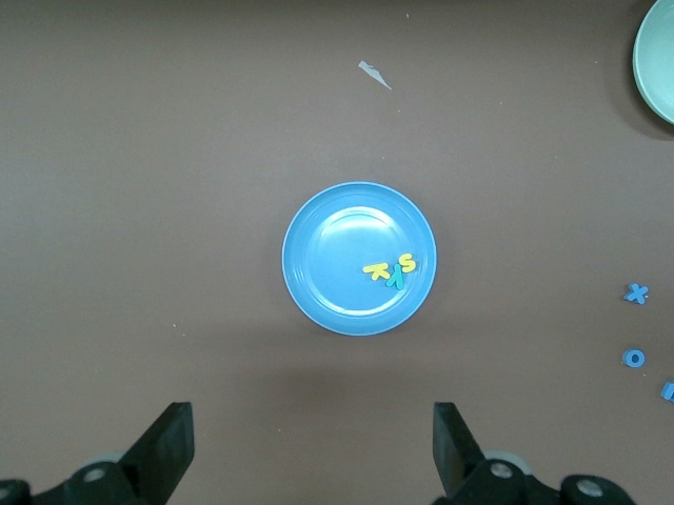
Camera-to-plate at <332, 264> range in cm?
approximately 54.1 centimetres

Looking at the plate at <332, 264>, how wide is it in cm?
approximately 19.8 centimetres

